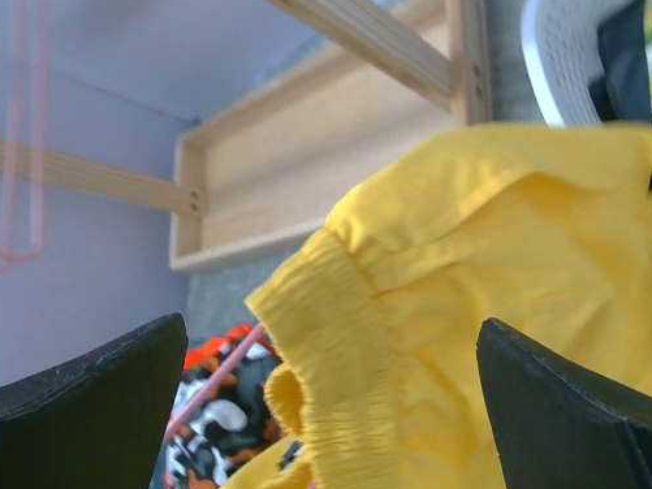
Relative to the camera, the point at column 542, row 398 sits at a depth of 9.6cm.
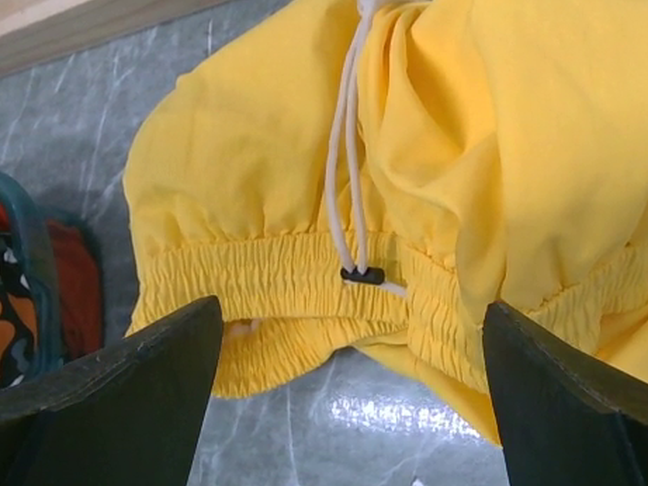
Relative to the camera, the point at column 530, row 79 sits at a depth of 16.5cm.
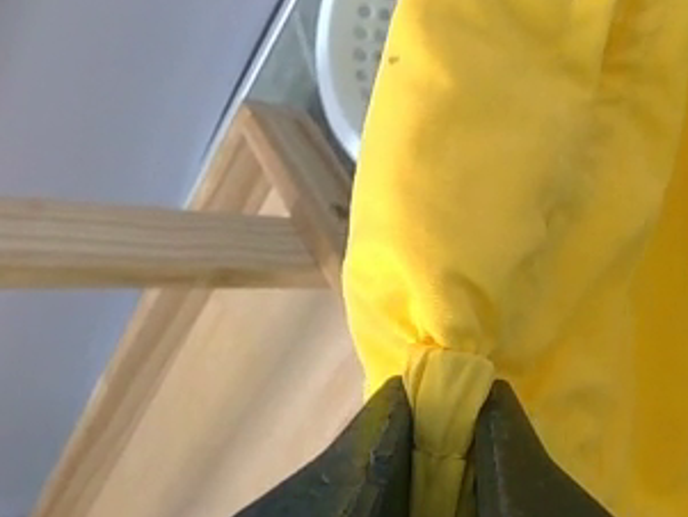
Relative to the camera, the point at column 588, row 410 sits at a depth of 17.2cm.
